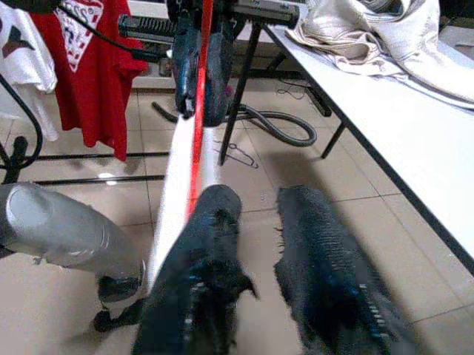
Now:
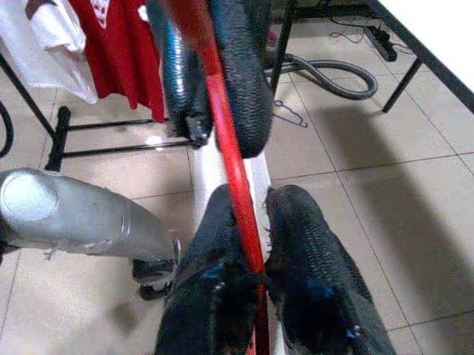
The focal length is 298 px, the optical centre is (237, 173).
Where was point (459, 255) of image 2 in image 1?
[385, 280]
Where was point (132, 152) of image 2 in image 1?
[91, 185]
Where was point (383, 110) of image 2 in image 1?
[321, 156]
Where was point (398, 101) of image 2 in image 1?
[333, 150]
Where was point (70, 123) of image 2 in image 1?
[26, 154]
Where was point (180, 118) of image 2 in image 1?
moved
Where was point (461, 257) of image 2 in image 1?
[386, 281]
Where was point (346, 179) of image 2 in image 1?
hidden
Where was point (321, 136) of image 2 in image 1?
[269, 176]
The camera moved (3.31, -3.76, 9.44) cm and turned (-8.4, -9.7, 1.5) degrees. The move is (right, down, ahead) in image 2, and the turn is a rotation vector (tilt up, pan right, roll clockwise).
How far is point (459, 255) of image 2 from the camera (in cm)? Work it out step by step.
Same point in image 1: (385, 280)
Lens distortion: small
Corrected for the turn = (385, 280) rotated by (8.4, 9.7, -1.5) degrees = (449, 237)
Disparity in y = 237 - 255 = -18 px
Pixels from centre = 237 - 173 = 64 px
Depth = (focal length × move down - pixels from centre × move ahead) / disparity = (298 × (-3.76) - 64 × 9.44) / (-18) = (-1120.48 - 604.16) / (-18) = -1724.64 / (-18) = 95.8 cm
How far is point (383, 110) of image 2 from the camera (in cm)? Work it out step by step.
Same point in image 1: (321, 156)
Lens distortion: small
Corrected for the turn = (321, 156) rotated by (8.4, 9.7, -1.5) degrees = (380, 106)
Disparity in y = 106 - 110 = -4 px, too small to triangulate
Depth by eye ≈ 134.5 cm
